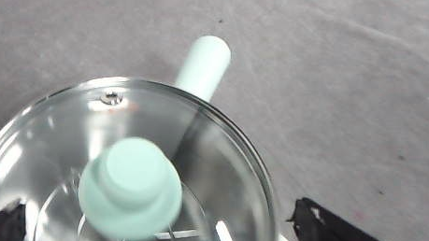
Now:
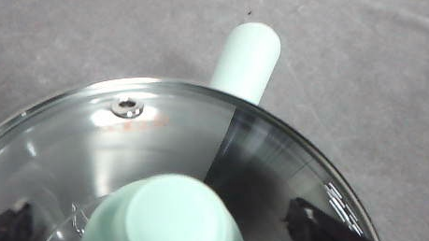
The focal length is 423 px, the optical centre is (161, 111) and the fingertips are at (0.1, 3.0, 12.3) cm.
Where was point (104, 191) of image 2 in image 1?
[93, 154]
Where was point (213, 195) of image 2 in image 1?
[159, 150]
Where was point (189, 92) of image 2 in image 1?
[156, 90]
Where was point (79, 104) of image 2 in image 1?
[79, 96]
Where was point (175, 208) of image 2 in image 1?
[136, 156]
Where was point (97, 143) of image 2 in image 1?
[90, 123]
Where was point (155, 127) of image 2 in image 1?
[130, 112]
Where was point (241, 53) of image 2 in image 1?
[200, 60]
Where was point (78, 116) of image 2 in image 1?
[78, 104]
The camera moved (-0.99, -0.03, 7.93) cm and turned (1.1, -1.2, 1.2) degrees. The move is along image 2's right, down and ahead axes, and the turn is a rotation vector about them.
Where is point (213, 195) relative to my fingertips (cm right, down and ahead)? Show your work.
Match in image 1: (159, 150)
Lens distortion: small
Without the rotation = (159, 150) rotated by (-1.1, 1.2, -1.2) degrees = (169, 158)
Disparity in x = 169 - 213 = -44 px
Pixels from centre = 169 - 161 = 8 px
Depth = (focal length * move right - pixels from centre * move ahead) / disparity = (423 * (-0.99) - 8 * 7.93) / (-44) = (-418.77 - 63.44) / (-44) = -482.21 / (-44) = 11.0 cm
Right of the camera = (x - centre x) * depth / focal length = (213 - 161) * 11.0 / 423 = 1.4 cm
Down from the camera = (y - centre y) * depth / focal length = (195 - 111) * 11.0 / 423 = 2.2 cm
Offset = (right, down, depth) - fingertips = (1.4, 2.2, 11.0) - (0.1, 3.0, 12.3) = (1.3, -0.8, -1.3) cm
If I closed now, would that point be between the fingertips? maybe
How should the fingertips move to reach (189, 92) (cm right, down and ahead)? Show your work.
Match in image 1: (156, 90)
Lens distortion: small
Without the rotation = (156, 90) rotated by (-1.1, 1.2, -1.2) degrees = (165, 98)
Disparity in x = 165 - 189 = -24 px
Pixels from centre = 165 - 161 = 4 px
Depth = (focal length * move right - pixels from centre * move ahead) / disparity = (423 * (-0.99) - 4 * 7.93) / (-24) = (-418.77 - 31.72) / (-24) = -450.49 / (-24) = 18.8 cm
Right of the camera = (x - centre x) * depth / focal length = (189 - 161) * 18.8 / 423 = 1.2 cm
Down from the camera = (y - centre y) * depth / focal length = (92 - 111) * 18.8 / 423 = -0.8 cm
Offset = (right, down, depth) - fingertips = (1.2, -0.8, 18.8) - (0.1, 3.0, 12.3) = (1.1, -3.8, 6.5) cm
If I closed now, would that point be between the fingertips? no
